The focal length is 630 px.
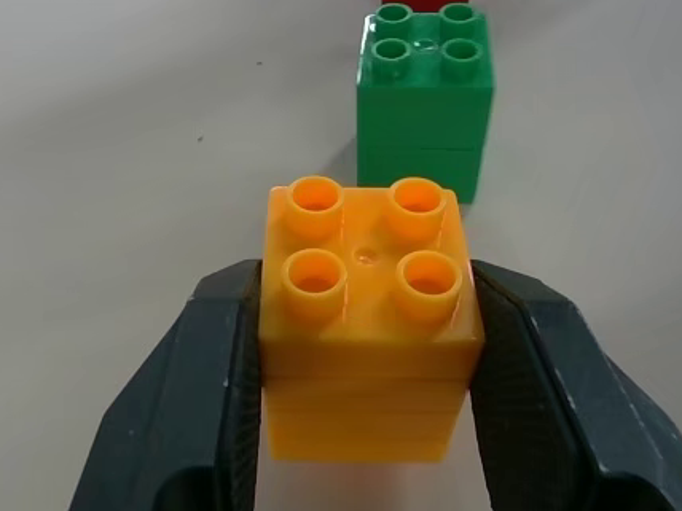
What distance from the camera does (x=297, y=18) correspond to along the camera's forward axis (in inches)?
9.51

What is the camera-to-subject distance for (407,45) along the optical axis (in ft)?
0.497

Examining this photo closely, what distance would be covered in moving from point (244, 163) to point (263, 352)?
113 millimetres

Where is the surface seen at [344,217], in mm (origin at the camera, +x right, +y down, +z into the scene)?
(1, -6, 99)

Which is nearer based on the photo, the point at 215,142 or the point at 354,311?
the point at 354,311

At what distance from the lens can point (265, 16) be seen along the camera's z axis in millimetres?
244

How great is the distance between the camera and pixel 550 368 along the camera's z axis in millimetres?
69

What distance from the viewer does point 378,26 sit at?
16.1 cm

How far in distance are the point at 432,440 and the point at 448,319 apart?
3.1 cm

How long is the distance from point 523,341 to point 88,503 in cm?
5.0

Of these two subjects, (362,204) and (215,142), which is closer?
(362,204)

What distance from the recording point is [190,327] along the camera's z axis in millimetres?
75

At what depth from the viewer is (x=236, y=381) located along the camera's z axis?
6.8 cm

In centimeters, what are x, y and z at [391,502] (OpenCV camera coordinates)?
(0.8, 4.1, 10.5)

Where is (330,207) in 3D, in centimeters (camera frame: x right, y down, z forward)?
(-0.2, -0.8, 9.8)

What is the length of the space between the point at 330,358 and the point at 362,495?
0.032 metres

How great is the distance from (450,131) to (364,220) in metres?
0.068

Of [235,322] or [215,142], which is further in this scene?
[215,142]

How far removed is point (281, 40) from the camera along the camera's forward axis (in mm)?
233

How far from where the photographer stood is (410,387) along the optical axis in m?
0.094
